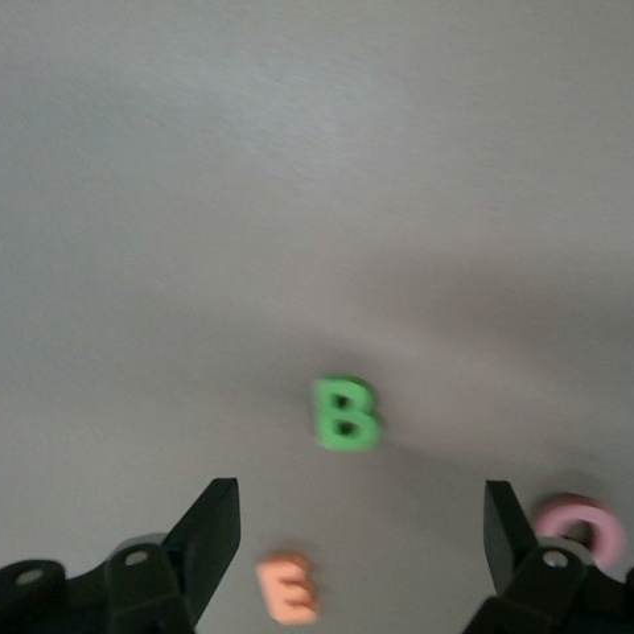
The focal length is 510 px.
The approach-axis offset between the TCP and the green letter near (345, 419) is 5.5 centimetres.
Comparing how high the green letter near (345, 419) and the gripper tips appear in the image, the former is higher.
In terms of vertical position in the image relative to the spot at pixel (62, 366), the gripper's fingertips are further down.
